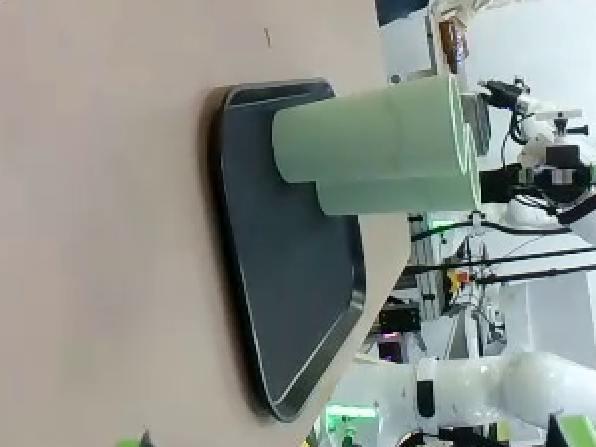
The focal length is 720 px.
As far as I can tell, the spot at pixel (16, 80) is 308 millimetres from the camera.
As far as I can tell, the spot at pixel (320, 372) is 637 millimetres from the camera.
As far as I can tell, the spot at pixel (130, 376) is 375 millimetres from the camera.
As far as I can tell, the spot at pixel (449, 259) is 2657 millimetres from the camera.
As far as I can tell, the spot at pixel (396, 142) is 572 millimetres from the camera.
As far as I can tell, the spot at pixel (267, 237) is 585 millimetres from the camera.
The spot at pixel (237, 183) is at a depth of 537 millimetres.
In the real scene, the spot at pixel (237, 183) and the spot at pixel (396, 142) are separated by 134 millimetres, point to point.
